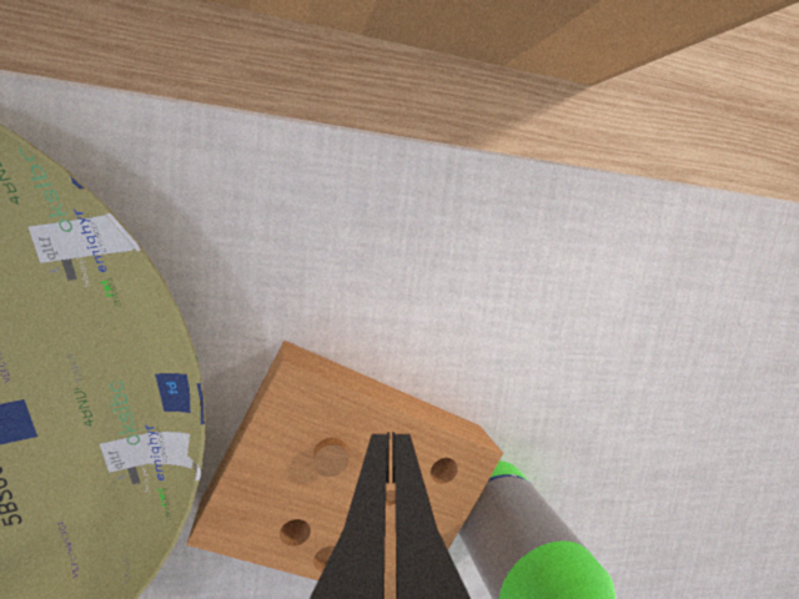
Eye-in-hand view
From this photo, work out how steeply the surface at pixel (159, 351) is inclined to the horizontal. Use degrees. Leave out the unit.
29
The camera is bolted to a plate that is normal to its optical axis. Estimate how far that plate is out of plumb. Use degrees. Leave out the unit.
72
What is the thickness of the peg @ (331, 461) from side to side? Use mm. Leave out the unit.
16
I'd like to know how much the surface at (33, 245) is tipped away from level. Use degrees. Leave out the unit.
0
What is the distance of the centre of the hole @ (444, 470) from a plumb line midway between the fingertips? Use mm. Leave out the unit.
63
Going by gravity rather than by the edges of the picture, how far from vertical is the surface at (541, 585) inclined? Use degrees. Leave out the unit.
30
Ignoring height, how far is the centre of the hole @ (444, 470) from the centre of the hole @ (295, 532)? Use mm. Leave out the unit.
79
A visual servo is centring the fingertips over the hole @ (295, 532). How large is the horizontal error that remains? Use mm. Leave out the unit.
82
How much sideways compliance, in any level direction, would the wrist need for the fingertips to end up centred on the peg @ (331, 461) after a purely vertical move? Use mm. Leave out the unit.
37
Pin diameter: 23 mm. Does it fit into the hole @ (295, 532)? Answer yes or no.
No
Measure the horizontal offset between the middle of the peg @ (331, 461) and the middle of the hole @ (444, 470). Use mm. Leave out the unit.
61
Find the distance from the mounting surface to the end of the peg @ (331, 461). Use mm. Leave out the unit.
7
